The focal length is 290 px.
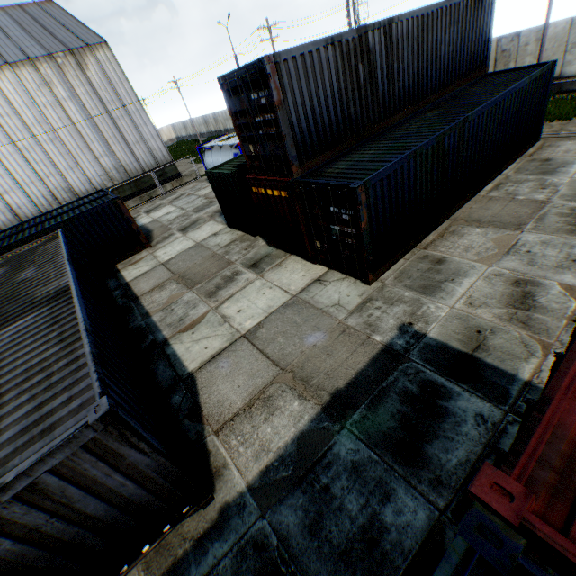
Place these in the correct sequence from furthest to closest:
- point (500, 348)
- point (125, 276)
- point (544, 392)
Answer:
point (125, 276) > point (500, 348) > point (544, 392)

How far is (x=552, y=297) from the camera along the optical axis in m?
6.51

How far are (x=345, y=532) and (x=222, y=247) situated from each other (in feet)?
37.6

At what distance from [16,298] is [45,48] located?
26.9 m

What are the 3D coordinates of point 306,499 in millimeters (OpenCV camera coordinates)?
(306, 3510, 4770)

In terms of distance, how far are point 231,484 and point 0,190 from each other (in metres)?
28.2

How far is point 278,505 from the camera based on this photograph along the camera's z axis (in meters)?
4.82

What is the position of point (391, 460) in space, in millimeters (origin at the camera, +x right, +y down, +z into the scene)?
(1760, 2917, 4875)

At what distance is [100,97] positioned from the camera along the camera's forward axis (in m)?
23.8

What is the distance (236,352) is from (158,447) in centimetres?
382

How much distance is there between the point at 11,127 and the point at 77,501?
29.0 metres

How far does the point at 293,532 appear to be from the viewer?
14.7 feet

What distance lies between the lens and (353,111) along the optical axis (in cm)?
930

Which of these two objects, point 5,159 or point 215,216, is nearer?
point 215,216

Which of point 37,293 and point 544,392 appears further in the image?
point 37,293

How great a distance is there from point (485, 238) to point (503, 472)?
8.62m

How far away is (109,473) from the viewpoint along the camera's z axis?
147 inches

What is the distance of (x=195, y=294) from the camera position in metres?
10.9

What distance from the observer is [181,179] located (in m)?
27.6

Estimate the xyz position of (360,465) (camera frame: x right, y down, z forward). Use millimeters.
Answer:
(1243, 3050, 4941)

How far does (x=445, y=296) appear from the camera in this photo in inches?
291

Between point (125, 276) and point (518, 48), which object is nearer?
point (125, 276)

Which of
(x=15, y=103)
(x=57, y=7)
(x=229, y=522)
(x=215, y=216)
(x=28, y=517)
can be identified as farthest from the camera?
(x=57, y=7)
